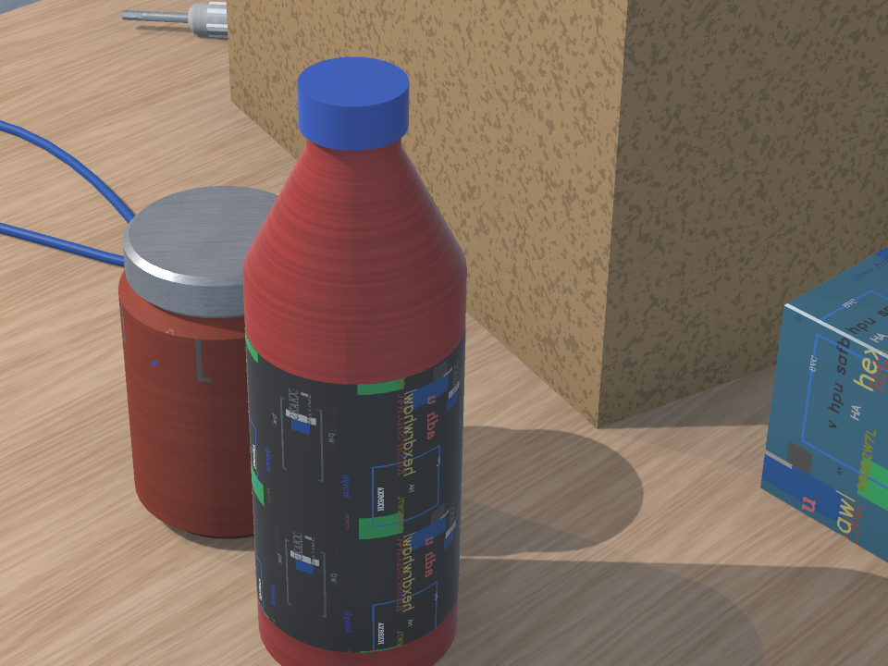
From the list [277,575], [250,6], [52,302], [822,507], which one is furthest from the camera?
[250,6]

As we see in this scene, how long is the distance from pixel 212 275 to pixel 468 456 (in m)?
0.14

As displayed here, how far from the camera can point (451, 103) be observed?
0.77 m

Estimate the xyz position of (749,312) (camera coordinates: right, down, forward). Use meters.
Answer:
(0.113, -0.008, 0.751)

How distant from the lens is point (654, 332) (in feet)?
2.39

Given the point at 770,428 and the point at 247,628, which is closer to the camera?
the point at 247,628

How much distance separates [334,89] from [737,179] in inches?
8.57

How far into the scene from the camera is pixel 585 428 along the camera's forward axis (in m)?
0.74

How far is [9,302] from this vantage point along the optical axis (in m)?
0.80

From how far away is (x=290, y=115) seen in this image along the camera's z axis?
89.6cm

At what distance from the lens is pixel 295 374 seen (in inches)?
22.18

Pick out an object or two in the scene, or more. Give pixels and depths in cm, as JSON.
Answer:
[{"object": "bottle", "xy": [355, 388], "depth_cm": 56.1}]

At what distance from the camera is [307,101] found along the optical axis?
53.7 centimetres

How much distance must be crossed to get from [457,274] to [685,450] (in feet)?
0.62

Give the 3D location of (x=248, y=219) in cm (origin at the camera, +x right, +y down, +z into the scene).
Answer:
(-6.3, -3.6, 65.3)

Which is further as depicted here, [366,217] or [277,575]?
[277,575]

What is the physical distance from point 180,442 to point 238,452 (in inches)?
0.74

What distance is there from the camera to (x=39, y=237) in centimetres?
83.7
